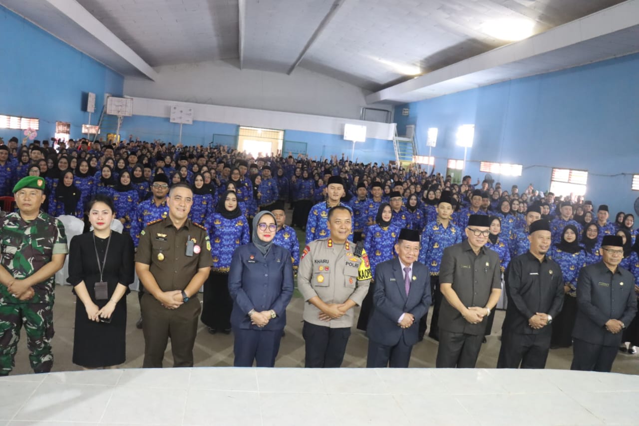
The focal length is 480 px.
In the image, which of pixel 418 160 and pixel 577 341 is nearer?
pixel 577 341

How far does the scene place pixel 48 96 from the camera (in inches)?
594

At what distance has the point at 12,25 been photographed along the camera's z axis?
40.4ft

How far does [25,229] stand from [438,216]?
387 centimetres

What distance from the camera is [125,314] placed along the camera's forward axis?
327 cm

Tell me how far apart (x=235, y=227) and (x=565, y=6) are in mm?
9148

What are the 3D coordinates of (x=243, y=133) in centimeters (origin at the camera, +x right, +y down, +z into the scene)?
(-388, -408, 2453)

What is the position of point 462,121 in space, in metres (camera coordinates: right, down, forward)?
(5.54, -3.54, 18.48)

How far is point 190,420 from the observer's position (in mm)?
1888

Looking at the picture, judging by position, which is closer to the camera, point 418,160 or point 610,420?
point 610,420

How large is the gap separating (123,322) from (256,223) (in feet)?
3.65

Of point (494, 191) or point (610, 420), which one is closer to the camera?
point (610, 420)

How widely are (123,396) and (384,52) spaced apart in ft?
58.3

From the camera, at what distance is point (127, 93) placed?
79.4 feet

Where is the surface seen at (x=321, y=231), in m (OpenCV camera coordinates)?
(0.02, 0.19, 4.84)

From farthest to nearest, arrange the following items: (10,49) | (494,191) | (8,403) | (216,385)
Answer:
(10,49), (494,191), (216,385), (8,403)

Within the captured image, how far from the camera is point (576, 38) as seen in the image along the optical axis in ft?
32.9

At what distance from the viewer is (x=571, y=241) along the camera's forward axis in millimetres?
5051

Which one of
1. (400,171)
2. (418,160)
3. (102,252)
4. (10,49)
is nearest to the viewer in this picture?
(102,252)

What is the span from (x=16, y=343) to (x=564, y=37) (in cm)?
1131

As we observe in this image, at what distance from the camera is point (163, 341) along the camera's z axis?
3270 millimetres

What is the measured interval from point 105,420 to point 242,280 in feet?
5.23

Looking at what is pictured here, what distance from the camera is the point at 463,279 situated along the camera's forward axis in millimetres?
3650
